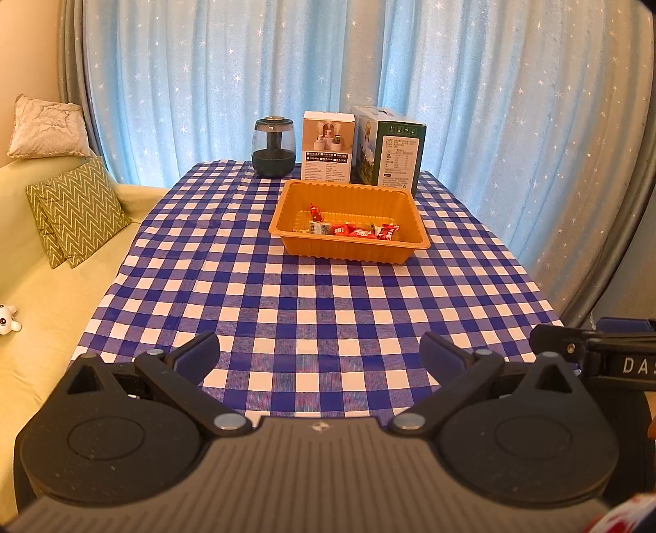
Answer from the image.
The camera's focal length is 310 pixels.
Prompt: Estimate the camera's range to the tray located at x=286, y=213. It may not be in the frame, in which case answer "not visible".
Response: 591 mm

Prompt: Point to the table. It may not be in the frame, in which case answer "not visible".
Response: x=328, y=311

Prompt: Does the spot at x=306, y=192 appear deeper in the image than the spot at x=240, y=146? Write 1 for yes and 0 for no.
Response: 0

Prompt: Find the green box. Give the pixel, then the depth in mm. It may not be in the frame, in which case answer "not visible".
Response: x=393, y=151, 701 mm

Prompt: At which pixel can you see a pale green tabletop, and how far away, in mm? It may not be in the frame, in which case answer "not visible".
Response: not visible

